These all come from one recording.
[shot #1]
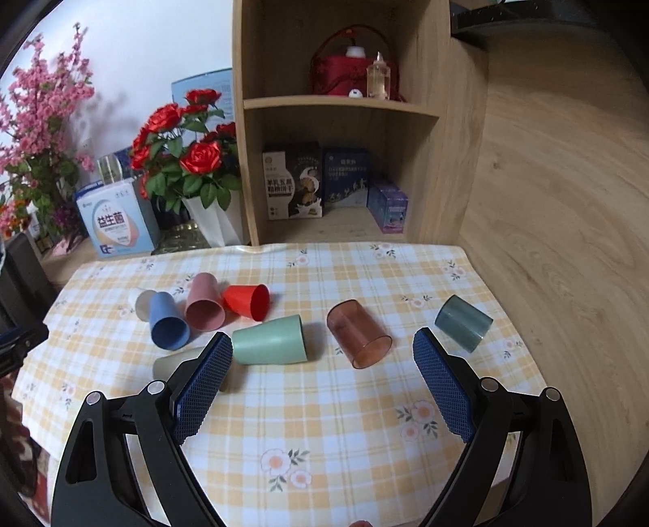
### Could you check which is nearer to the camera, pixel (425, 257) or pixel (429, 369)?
pixel (429, 369)

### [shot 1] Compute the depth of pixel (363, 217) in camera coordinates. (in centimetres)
80.8 centimetres

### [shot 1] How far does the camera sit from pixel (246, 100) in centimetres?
38.7 centimetres

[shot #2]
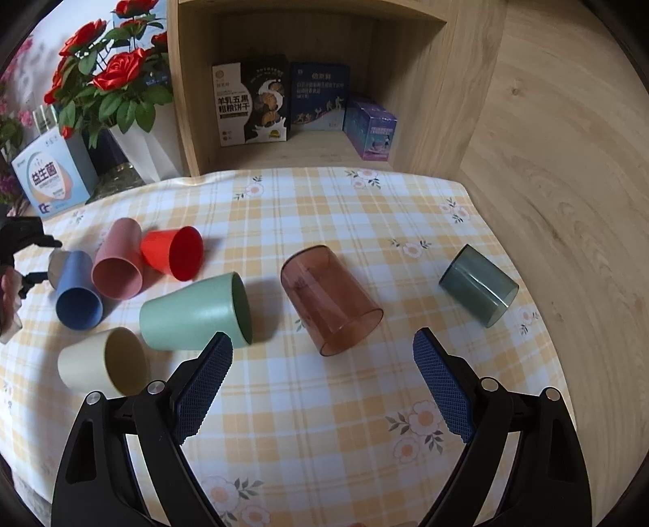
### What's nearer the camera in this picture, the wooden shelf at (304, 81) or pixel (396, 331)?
pixel (396, 331)

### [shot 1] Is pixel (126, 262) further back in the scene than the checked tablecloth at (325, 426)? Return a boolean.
true

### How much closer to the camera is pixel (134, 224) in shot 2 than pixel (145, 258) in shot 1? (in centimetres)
31.5 centimetres

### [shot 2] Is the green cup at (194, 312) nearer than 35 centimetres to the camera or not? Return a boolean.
true

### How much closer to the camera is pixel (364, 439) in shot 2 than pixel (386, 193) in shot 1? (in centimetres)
49.6 centimetres

